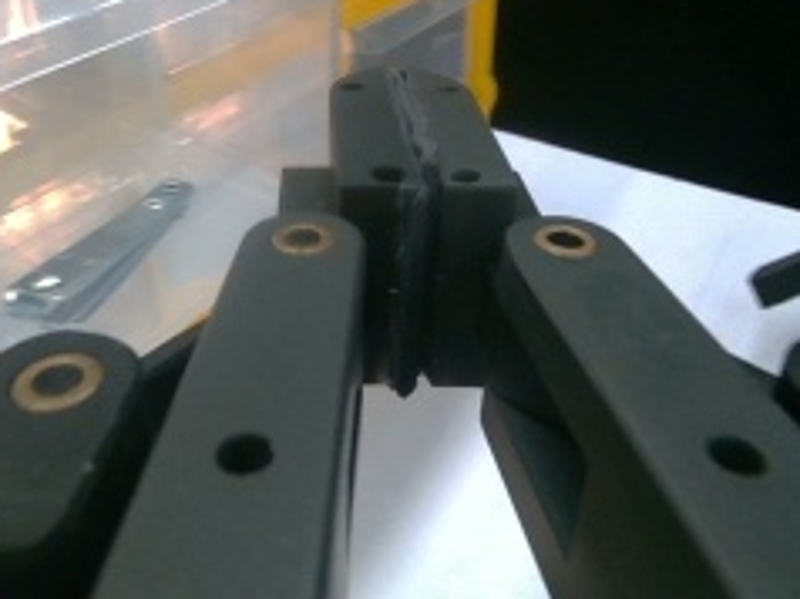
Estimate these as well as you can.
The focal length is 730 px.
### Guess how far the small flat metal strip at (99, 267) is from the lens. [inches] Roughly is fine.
Roughly 10 in from the viewpoint.

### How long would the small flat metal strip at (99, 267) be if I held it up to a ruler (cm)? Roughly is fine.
Best guess, 7 cm.

